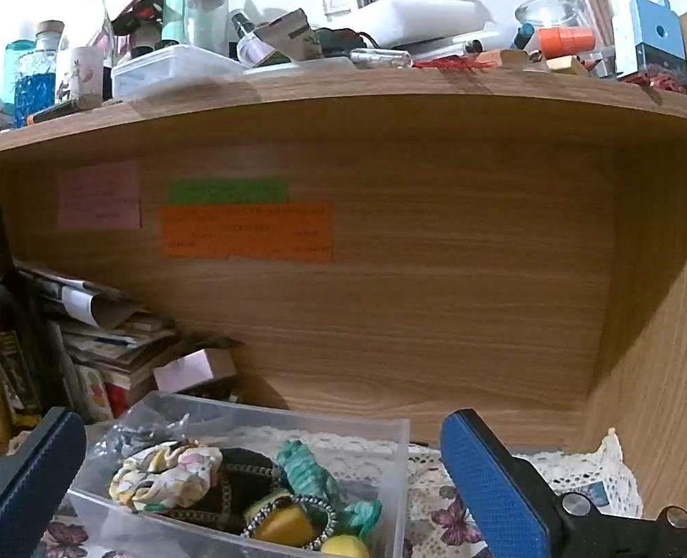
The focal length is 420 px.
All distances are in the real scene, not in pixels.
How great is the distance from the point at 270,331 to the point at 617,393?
1.302 feet

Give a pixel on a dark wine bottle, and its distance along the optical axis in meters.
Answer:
[8, 322], 0.326 meters

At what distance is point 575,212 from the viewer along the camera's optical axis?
0.403 metres

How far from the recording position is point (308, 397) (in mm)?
498

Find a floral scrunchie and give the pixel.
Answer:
(163, 470)

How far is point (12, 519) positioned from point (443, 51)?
277 mm

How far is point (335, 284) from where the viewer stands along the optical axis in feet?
1.521

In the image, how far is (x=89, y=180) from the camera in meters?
0.476

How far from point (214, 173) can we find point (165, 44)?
15.9cm

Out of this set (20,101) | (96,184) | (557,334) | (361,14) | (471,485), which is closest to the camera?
(471,485)

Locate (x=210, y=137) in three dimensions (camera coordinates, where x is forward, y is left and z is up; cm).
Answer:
(36.2, 11.8, 13.2)

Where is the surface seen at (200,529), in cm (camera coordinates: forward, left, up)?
(22.8, 8.6, -16.2)

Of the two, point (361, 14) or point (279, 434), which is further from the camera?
point (279, 434)

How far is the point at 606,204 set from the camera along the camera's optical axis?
0.393 m

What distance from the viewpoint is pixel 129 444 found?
0.975 ft

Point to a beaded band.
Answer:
(283, 521)

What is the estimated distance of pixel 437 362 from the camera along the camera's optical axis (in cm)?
46.5

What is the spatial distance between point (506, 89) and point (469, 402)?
14.42 inches

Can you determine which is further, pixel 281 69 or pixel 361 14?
pixel 361 14

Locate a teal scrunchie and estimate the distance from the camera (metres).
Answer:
[308, 473], 0.294 metres

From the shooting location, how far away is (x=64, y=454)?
81mm
